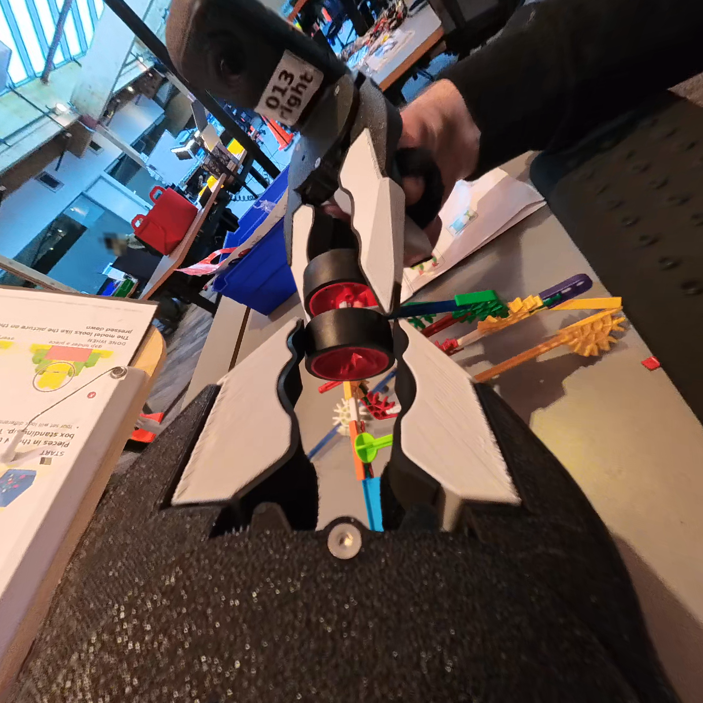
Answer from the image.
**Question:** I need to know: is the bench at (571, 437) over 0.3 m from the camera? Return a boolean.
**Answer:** False

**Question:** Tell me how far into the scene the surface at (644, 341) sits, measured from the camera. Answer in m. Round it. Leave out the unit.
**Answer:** 0.17

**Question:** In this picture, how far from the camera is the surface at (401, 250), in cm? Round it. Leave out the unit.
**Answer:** 14

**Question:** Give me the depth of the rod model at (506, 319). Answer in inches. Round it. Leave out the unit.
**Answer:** 7

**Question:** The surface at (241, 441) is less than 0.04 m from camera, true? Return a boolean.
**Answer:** False

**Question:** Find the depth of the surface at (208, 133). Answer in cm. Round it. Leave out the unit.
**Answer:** 281

